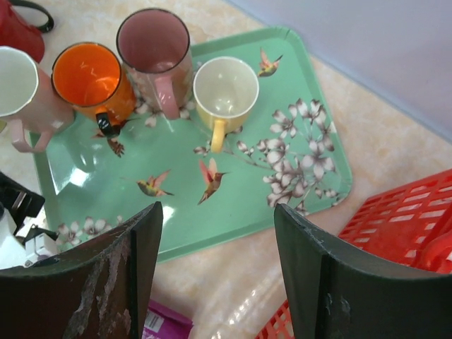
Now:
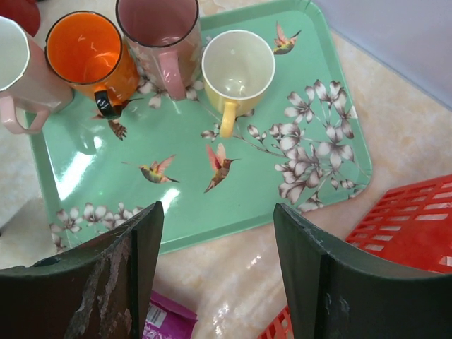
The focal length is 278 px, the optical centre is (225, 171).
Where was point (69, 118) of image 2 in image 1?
[70, 138]
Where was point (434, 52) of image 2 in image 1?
[400, 73]
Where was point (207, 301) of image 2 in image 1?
[202, 307]
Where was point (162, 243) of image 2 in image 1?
[160, 251]
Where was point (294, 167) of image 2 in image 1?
[280, 179]
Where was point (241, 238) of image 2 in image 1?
[233, 246]
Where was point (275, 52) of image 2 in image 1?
[260, 75]
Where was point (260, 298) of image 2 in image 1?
[252, 304]
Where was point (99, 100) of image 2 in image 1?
[100, 121]
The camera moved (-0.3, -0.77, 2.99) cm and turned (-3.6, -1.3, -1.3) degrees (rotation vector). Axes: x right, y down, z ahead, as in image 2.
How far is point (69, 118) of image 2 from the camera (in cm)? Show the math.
Same point in image 1: (70, 138)
Lens distortion: small
With the camera's turn undone = (70, 138) rotated by (3.6, 1.3, 1.3) degrees = (78, 117)
Shift in x = 78 - 69 = 9 px, too small to triangulate
Depth ≈ 39.0 cm
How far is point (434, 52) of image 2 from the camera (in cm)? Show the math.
Same point in image 1: (400, 73)
Lens distortion: small
With the camera's turn undone = (400, 73) rotated by (3.6, 1.3, 1.3) degrees = (416, 56)
Shift in x = 416 - 434 = -18 px
Pixels from centre = 416 - 225 = 191 px
Depth = (focal length × move right - pixels from centre × move ahead) / shift = (278 × (-0.3) - 191 × 2.99) / (-18) = (-83.4 - 571.09) / (-18) = -654.49 / (-18) = 36.4 cm
